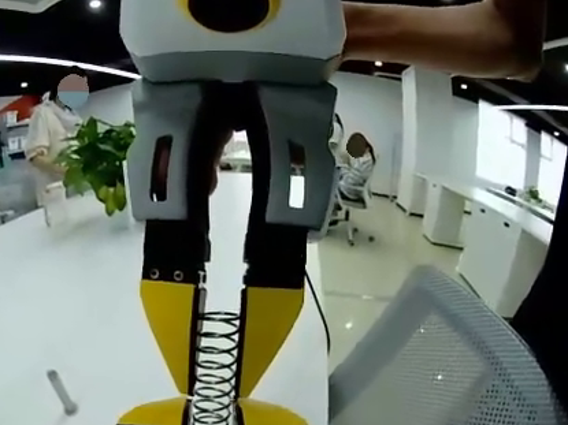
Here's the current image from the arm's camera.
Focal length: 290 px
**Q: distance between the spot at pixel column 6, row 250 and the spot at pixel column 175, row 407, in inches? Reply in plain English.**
The distance from the spot at pixel column 6, row 250 to the spot at pixel column 175, row 407 is 34.1 in.

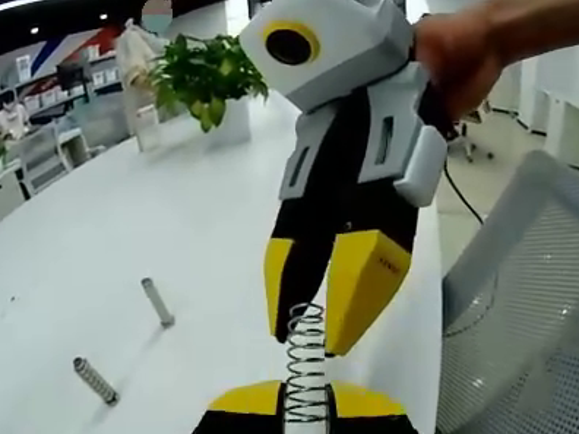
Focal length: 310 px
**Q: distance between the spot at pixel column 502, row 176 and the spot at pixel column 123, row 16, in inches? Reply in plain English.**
The distance from the spot at pixel column 502, row 176 to the spot at pixel column 123, row 16 is 264.2 in.

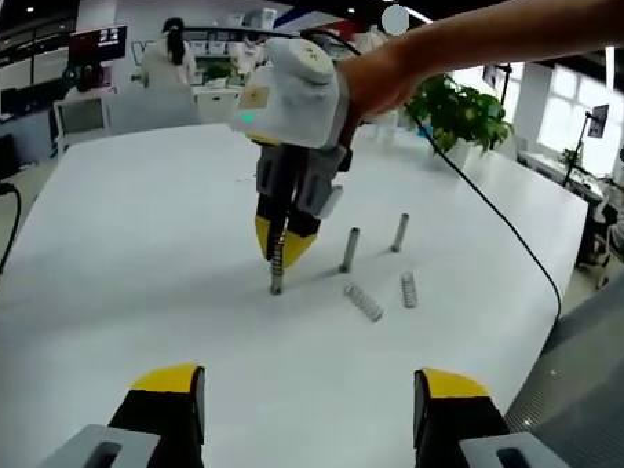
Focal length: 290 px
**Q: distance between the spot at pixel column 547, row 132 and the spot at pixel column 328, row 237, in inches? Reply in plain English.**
The distance from the spot at pixel column 547, row 132 to the spot at pixel column 328, row 237 is 225.0 in.

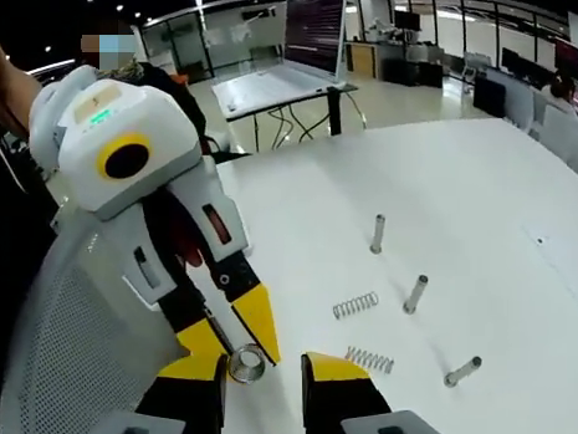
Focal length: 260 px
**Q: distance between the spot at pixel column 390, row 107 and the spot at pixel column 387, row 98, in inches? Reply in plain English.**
The distance from the spot at pixel column 390, row 107 to the spot at pixel column 387, row 98 is 17.1 in.

